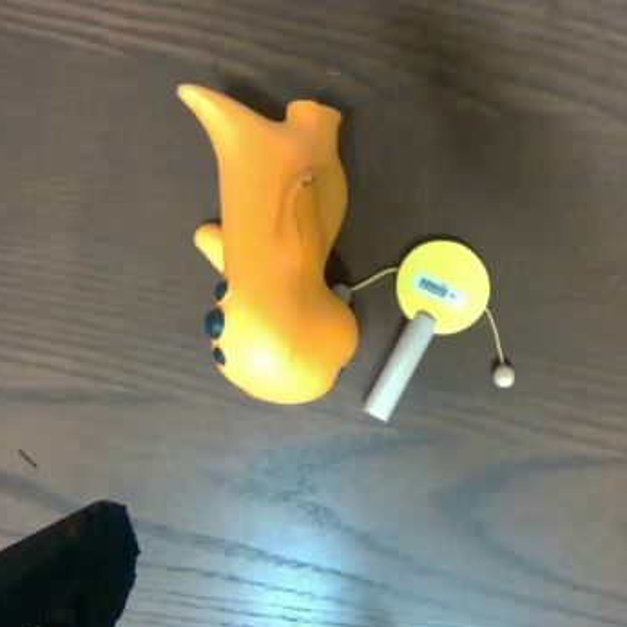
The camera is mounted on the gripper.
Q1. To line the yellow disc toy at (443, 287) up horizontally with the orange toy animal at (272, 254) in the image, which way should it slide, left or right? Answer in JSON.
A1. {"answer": "left"}

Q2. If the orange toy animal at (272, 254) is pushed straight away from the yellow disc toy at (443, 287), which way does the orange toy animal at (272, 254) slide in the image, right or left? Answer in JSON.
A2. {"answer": "left"}

